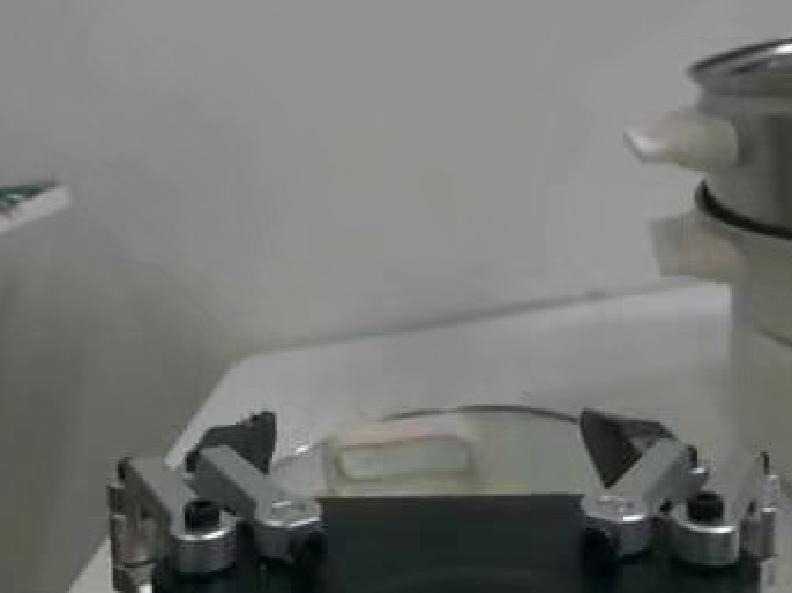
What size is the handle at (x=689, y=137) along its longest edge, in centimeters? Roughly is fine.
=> approximately 5 cm
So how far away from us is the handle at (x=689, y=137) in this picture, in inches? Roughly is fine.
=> approximately 15 in
